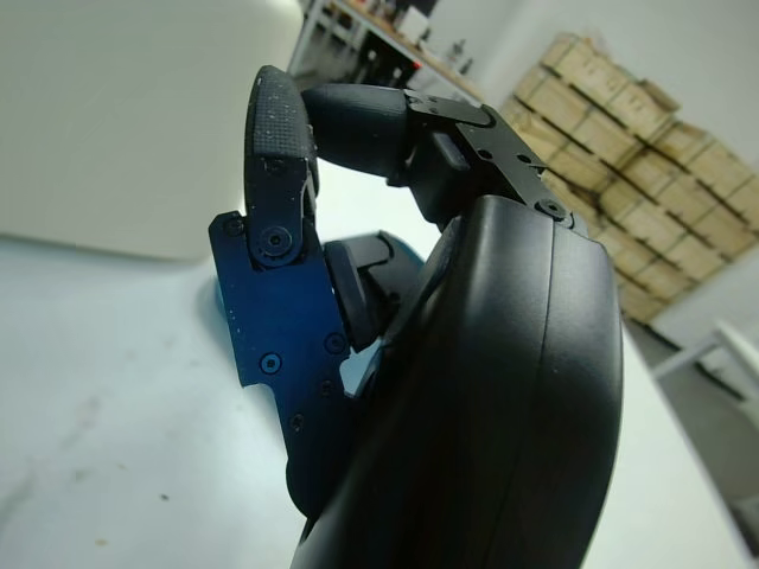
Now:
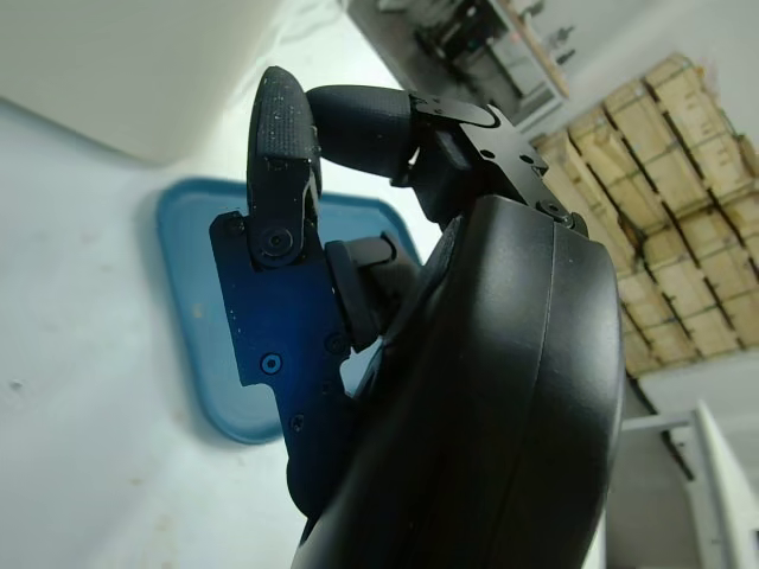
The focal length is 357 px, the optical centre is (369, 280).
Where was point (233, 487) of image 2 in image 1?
hidden
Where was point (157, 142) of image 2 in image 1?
[198, 240]
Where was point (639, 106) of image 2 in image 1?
[546, 86]
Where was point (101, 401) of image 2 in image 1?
[236, 484]
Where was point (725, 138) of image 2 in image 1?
[630, 87]
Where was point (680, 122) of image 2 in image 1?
[587, 88]
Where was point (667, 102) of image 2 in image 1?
[569, 75]
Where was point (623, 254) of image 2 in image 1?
[586, 217]
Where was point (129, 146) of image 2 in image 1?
[175, 251]
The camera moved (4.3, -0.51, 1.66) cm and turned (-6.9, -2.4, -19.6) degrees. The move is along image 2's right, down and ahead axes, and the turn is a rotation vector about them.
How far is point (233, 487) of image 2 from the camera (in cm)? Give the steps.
In image 1: hidden, so can't triangulate
Depth ≈ 18.7 cm
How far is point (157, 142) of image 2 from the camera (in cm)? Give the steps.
In image 1: (198, 240)
Lens distortion: small
Corrected for the turn = (198, 240) rotated by (6.9, 2.4, 19.6) degrees = (242, 144)
Parallax in x = 242 - 157 = 85 px
Pixels from centre = 242 - 369 = -127 px
Depth = (focal length × move right - pixels from centre × move ahead) / parallax = (357 × 4.3 - (-127) × 1.66) / 85 = (1535.1 - (-210.82)) / 85 = 1745.92 / 85 = 20.5 cm
